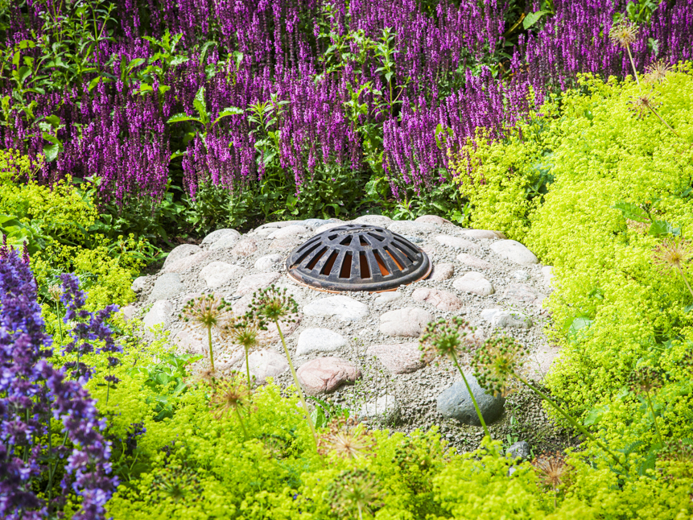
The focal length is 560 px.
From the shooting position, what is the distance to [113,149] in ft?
16.3

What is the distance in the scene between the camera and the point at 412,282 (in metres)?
3.82

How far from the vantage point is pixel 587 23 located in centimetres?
588

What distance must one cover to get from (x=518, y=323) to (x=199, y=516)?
243cm

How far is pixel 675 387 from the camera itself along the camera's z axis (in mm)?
2178

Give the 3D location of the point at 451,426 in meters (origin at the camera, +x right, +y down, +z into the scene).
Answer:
(0.54, 0.86, 2.88)

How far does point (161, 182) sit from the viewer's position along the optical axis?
4.95m

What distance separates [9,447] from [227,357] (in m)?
1.85

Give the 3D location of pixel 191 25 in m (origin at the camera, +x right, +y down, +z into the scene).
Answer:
(-1.92, -2.91, 6.96)

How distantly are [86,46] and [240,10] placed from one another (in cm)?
183

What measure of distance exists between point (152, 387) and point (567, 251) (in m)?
2.51

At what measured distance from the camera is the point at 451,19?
644 cm

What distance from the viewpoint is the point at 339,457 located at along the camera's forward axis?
178 cm

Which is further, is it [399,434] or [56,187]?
[56,187]

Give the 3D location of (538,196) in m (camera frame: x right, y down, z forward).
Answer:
(1.63, -0.54, 4.70)

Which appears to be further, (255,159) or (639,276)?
(255,159)

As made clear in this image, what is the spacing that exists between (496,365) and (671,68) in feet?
12.5

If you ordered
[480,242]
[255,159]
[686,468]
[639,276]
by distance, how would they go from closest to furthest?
[686,468] → [639,276] → [480,242] → [255,159]

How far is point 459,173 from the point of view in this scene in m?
4.93

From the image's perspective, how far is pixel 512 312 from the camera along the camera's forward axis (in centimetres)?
352

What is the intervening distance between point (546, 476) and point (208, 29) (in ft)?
22.9

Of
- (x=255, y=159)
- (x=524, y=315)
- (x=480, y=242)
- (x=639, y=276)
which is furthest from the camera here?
(x=255, y=159)

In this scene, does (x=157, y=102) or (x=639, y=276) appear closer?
(x=639, y=276)
